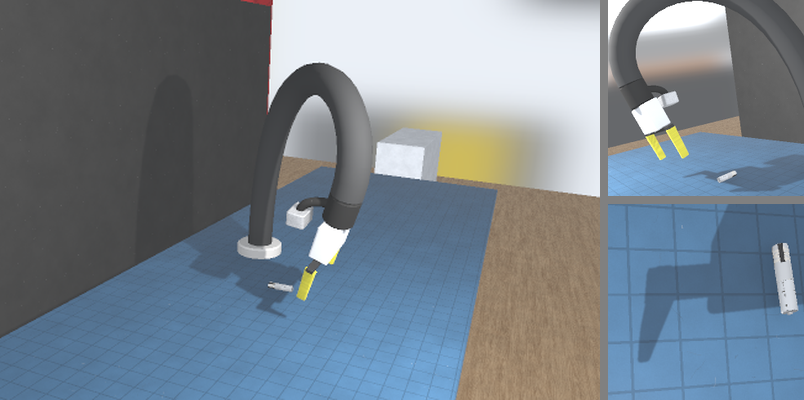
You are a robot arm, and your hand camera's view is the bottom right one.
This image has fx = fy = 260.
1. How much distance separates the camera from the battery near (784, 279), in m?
Close to 0.167 m.
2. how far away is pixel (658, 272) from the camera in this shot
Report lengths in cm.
It's roughly 16.3 cm from the lens.
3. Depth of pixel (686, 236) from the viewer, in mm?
173 mm.
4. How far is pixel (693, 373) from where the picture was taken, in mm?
That's 150 mm.
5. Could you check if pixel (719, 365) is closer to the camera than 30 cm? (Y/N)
Y.
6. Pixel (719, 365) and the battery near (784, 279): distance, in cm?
Estimated: 6.7 cm.
